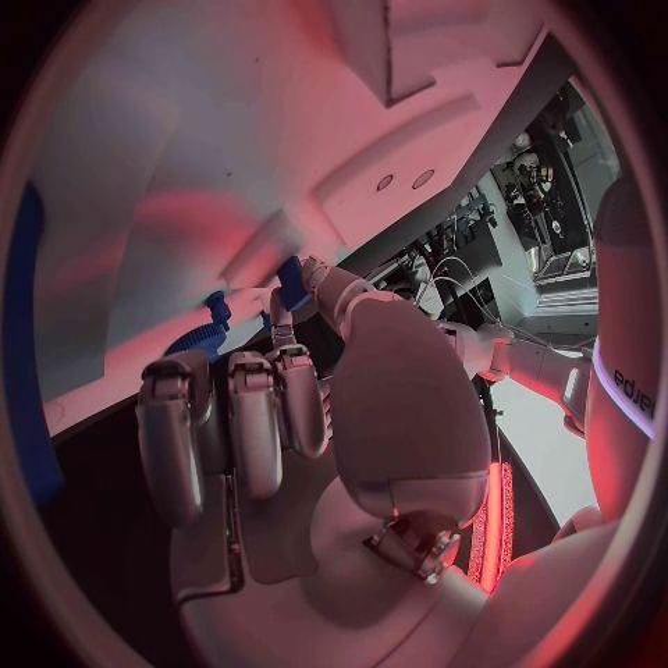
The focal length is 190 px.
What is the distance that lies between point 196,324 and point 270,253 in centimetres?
8.3

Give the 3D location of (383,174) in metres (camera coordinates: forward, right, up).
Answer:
(0.092, 0.032, 0.075)

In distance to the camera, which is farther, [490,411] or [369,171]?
[490,411]

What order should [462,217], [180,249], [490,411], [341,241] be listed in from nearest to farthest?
[180,249], [341,241], [490,411], [462,217]

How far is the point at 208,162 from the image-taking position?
42mm

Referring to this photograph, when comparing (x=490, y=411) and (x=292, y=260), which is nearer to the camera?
(x=292, y=260)

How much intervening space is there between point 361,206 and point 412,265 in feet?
5.07

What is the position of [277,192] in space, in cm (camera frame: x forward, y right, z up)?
(7.4, -2.3, 5.1)

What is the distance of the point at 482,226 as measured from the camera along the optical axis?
3.278ft

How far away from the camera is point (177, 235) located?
2.18 inches

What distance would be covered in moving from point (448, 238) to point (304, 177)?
144.0 cm

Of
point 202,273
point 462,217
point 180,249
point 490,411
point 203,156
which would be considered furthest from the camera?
point 462,217

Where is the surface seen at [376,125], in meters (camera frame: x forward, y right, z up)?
(0.065, 0.022, 0.077)

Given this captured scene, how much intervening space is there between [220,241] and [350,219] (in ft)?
0.29

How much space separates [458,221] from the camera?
105.6 cm

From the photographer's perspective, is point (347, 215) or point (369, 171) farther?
point (347, 215)

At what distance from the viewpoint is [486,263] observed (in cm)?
103.7

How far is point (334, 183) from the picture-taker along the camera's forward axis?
0.09 meters

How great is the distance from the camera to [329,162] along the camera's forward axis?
0.07 metres

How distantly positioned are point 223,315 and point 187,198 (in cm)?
7.7

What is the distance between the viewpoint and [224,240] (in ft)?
0.26

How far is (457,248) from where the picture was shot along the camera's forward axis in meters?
1.11

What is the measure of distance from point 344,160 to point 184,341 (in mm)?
153
